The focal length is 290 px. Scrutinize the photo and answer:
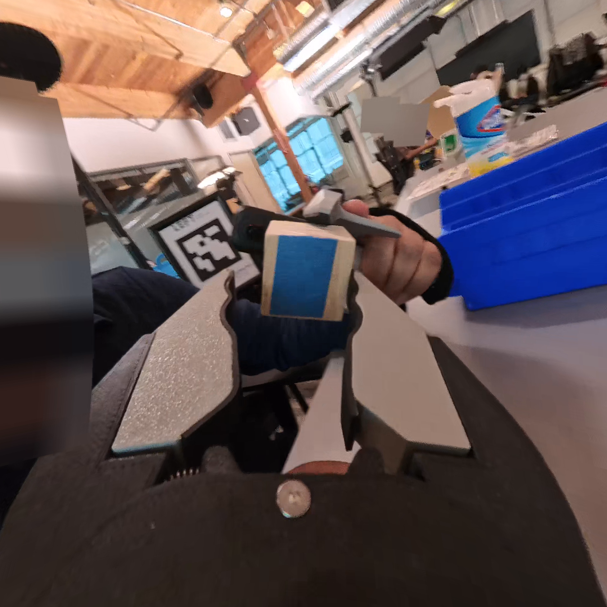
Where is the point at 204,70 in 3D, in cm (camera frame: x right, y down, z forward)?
(-155.5, -359.5, 436.1)

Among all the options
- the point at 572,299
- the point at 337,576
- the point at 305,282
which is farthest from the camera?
the point at 572,299

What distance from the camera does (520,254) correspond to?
0.930ft

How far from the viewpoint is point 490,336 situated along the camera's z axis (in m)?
0.291

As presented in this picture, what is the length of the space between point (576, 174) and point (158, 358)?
531mm

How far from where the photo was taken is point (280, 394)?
24.23 inches

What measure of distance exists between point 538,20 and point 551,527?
7500 millimetres

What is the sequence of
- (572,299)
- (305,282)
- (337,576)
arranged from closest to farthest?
(337,576) → (305,282) → (572,299)

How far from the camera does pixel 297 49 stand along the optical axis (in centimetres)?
386.9

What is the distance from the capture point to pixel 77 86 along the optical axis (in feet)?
11.206

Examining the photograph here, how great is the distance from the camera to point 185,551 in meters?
0.043

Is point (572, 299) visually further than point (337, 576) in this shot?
Yes

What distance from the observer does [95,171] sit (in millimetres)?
3449

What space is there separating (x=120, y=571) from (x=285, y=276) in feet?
0.342

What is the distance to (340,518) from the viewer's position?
4.8cm

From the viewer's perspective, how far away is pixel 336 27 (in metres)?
3.763

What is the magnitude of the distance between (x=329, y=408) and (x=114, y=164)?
15.178ft

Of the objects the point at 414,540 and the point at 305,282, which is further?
the point at 305,282

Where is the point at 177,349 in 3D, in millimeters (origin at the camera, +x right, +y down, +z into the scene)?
(-38, 14, 84)

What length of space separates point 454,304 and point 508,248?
99mm

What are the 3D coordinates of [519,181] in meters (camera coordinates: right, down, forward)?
(0.297, -0.169, 0.413)

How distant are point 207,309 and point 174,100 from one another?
5.979 m
